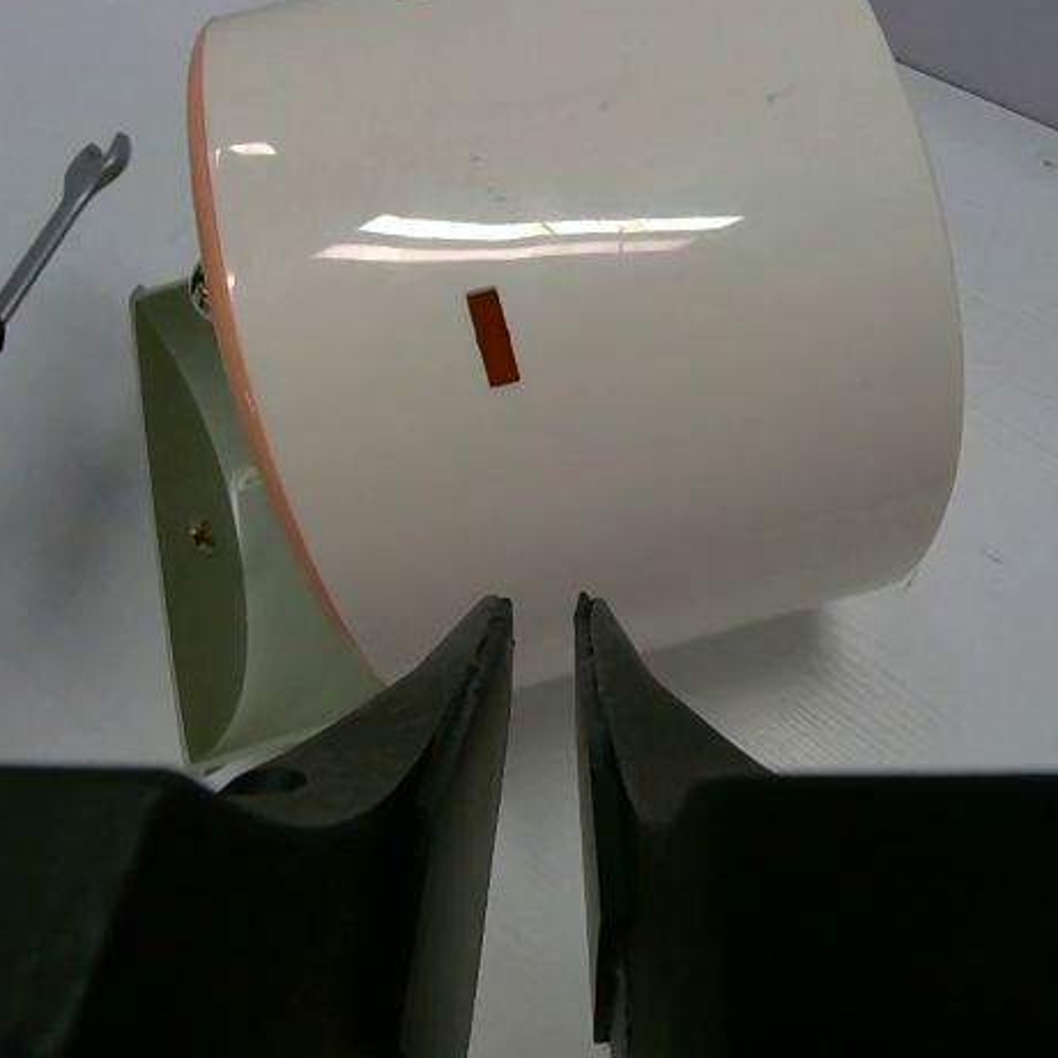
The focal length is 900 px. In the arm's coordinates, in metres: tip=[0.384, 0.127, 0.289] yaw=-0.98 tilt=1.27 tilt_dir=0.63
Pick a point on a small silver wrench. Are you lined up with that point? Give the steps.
Small silver wrench: at (97, 166)
Where the gripper would land, going straight down: (632, 784)
Offset right in the picture ≈ -0.195 m
Offset up in the picture ≈ 0.215 m
Picture right, in the arm's axes = (cos(yaw), sin(yaw)) = (cos(-0.98), sin(-0.98)) = (0.557, -0.830)
Picture up, in the arm's axes = (-sin(yaw), cos(yaw)) = (0.830, 0.557)
Move = offset right × picture right + offset up × picture up = -0.195 × (0.557, -0.830) + 0.215 × (0.830, 0.557) = (0.070, 0.282) m
Goal = tip + move = (0.384, 0.127) + (0.070, 0.282) = (0.454, 0.409) m
Distance to move = √(0.070² + 0.282²) = 0.291 m
Lined up (within 0.02 m)? 0.291 ≥ 0.02, so no
